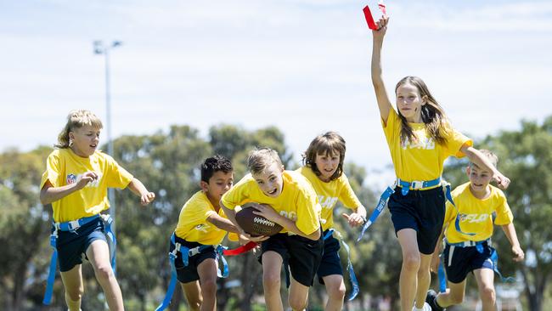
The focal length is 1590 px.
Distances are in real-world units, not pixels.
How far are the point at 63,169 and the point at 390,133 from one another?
11.9 ft

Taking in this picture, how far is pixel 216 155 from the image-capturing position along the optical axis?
19.1m

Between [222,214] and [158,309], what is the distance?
5.38 feet

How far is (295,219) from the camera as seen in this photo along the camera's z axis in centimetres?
1611

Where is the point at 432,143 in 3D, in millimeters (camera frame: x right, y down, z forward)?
(1660, -130, 16812)

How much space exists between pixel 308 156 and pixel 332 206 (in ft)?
2.11

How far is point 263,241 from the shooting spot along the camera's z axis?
54.1ft

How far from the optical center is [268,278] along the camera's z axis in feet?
50.6

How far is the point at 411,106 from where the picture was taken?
55.3 ft

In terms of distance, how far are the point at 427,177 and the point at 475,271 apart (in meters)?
4.65

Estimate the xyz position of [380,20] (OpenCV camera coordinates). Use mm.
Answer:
(1092, -1402, 16531)

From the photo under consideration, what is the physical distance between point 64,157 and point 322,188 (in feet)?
9.65

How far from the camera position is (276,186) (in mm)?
15555

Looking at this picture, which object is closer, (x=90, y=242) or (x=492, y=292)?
(x=90, y=242)

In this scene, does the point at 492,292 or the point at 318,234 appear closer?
the point at 318,234

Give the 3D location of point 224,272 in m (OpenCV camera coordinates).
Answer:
(-0.63, 1.43, 19.48)

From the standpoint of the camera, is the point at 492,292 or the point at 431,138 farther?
the point at 492,292

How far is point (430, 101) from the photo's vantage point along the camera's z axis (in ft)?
56.9

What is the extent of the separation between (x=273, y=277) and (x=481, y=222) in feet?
21.4

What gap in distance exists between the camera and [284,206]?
52.7 ft

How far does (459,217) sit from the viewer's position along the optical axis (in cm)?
2117
